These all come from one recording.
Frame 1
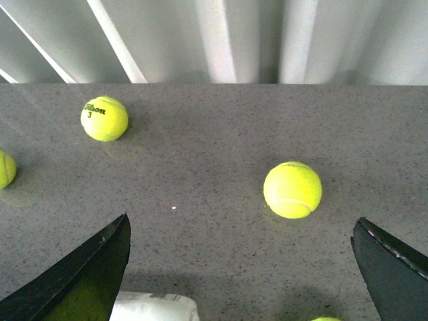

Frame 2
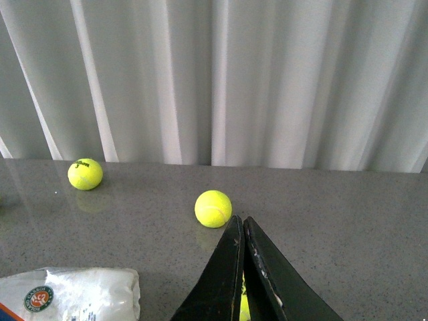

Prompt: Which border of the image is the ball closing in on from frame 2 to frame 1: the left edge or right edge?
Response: right edge

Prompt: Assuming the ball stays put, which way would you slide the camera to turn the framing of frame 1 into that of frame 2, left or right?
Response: right

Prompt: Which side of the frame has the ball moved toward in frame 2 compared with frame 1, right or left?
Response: left

